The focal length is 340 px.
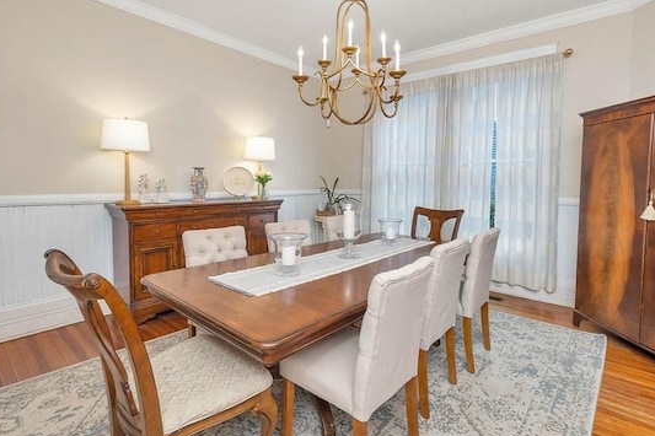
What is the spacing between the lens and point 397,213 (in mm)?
4221

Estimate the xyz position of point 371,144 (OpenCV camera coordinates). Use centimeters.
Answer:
(59, -97, 441)

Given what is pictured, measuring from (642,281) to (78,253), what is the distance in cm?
418

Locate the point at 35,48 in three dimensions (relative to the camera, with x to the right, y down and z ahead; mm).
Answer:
(-2158, -1261, 2581)

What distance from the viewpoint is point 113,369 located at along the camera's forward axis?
1155mm

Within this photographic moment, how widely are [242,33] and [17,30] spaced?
70.9 inches

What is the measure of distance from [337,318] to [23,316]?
8.88ft

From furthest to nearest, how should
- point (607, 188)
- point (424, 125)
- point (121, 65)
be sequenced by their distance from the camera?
point (424, 125), point (121, 65), point (607, 188)

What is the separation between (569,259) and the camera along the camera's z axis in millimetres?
3179

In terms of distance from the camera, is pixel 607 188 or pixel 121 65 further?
pixel 121 65

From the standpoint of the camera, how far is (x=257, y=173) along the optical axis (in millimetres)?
4116

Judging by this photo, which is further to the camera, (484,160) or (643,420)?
(484,160)

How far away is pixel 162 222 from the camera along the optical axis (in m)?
2.85

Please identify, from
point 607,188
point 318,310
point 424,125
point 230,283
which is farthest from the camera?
point 424,125

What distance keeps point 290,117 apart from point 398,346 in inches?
145

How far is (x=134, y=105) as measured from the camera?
308cm

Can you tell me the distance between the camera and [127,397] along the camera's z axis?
115cm

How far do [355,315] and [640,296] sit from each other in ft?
7.04

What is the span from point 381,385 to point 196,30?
3581 millimetres

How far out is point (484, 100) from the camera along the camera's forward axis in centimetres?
347

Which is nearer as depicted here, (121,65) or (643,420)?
(643,420)

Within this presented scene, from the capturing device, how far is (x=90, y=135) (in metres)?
2.88

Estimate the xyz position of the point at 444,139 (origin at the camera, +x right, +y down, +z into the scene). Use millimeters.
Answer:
(1314, -885, 3752)
